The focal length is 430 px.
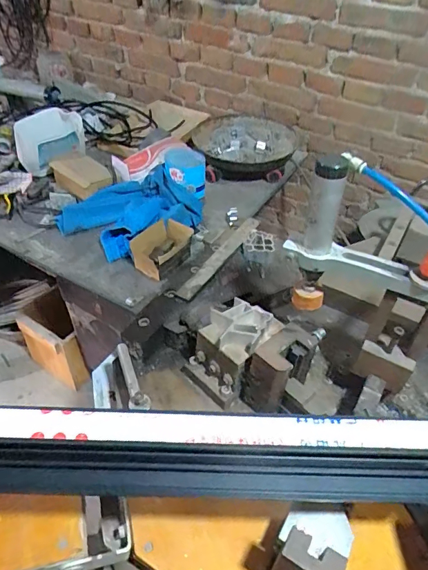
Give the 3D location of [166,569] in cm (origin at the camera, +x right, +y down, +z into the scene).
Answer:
(-5.4, 32.2, 48.2)

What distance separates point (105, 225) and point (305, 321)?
0.656m

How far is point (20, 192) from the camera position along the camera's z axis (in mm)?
1248

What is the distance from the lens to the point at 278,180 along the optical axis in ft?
4.427

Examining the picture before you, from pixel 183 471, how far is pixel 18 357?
163.6cm

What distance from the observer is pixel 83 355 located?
4.997 ft

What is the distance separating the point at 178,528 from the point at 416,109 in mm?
1316

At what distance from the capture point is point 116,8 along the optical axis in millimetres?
1654

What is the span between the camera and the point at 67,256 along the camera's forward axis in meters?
1.097

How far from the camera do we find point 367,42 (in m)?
1.196

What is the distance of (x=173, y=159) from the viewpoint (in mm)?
1231

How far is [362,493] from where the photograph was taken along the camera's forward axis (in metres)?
0.430

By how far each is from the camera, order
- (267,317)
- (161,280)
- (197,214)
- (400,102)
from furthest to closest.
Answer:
(400,102) > (197,214) > (161,280) > (267,317)

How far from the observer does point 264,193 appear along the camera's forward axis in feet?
4.465

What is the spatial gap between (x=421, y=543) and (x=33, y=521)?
18.19 inches

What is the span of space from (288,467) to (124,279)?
0.710 metres

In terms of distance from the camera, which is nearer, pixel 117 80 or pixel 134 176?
pixel 134 176

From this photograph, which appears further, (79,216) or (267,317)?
(79,216)

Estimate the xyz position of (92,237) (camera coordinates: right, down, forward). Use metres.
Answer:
(-0.320, -0.125, 1.126)

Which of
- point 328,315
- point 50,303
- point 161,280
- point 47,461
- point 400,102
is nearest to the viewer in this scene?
point 47,461

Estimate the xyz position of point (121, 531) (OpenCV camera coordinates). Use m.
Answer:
(-0.112, 0.300, 0.518)

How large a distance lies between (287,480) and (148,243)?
72.2 centimetres
